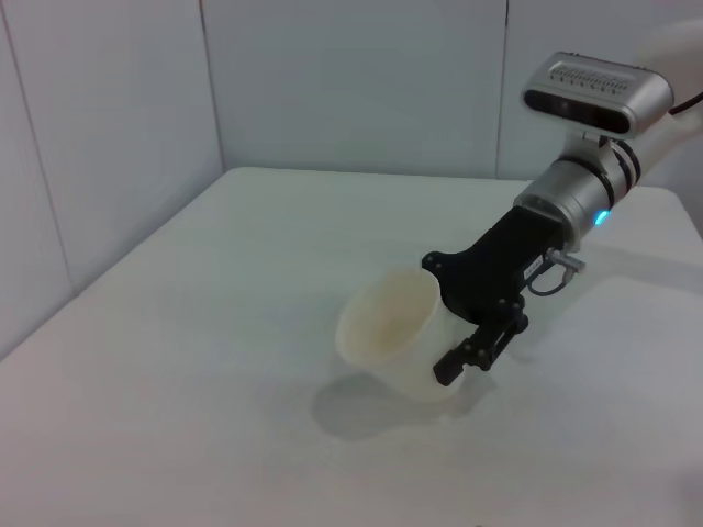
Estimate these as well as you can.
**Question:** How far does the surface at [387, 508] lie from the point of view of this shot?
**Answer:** 39.5cm

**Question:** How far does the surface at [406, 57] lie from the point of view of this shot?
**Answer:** 81.8cm

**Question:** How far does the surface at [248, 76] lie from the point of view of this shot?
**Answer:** 86.7cm

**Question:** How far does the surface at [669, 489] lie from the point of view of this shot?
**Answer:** 40.5cm

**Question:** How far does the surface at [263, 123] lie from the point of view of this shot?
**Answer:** 89.5cm

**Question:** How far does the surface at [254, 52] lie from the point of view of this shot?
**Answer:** 85.1cm

